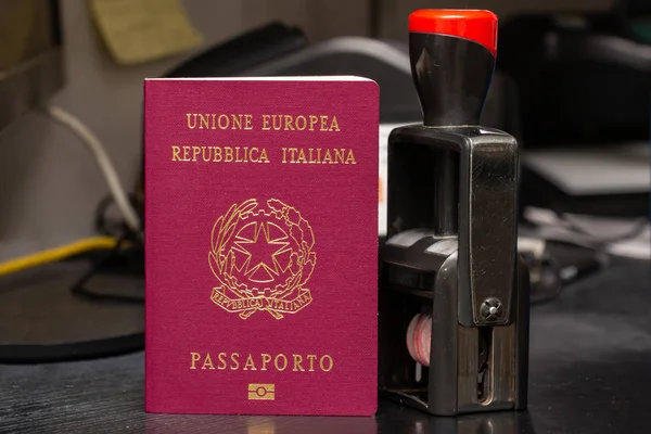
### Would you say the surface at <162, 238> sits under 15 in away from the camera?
No

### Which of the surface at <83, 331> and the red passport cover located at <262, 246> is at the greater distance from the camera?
It's the surface at <83, 331>.

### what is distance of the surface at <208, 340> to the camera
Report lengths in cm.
65 cm or so.

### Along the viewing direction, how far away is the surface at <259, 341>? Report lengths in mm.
It's 651 mm away.

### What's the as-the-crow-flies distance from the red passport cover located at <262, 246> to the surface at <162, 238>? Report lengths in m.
0.04 m or so.

